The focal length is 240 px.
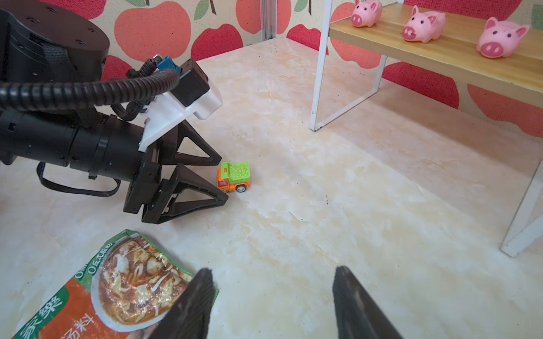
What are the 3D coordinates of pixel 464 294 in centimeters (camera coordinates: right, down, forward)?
(19.0, 11.4, 24.6)

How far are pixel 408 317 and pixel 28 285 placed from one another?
378 mm

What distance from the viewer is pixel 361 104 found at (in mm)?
472

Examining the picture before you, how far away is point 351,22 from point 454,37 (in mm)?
125

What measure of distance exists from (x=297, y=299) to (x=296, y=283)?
0.52 inches

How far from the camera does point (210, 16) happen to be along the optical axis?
25.31 inches

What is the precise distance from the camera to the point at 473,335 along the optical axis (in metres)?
0.226

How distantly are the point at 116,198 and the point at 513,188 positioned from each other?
546mm

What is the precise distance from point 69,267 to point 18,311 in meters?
0.045

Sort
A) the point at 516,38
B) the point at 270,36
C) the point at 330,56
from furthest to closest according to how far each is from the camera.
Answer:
1. the point at 270,36
2. the point at 330,56
3. the point at 516,38

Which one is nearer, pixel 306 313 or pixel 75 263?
pixel 306 313

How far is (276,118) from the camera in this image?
0.443m

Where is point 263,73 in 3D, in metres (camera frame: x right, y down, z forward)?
(-0.020, -0.226, 0.569)

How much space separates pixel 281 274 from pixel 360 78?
0.465m

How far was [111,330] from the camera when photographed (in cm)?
21.8

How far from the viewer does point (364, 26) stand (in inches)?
11.77

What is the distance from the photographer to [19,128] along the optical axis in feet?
0.620

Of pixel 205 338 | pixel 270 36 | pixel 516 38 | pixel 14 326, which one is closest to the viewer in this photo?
pixel 205 338

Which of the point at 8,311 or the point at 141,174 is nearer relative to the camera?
the point at 141,174

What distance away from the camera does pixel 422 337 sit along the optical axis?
8.87 inches

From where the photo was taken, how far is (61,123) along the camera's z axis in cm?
20.3

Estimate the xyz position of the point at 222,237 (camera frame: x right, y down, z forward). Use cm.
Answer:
(-5.7, 7.3, 28.8)

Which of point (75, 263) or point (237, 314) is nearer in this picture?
point (237, 314)
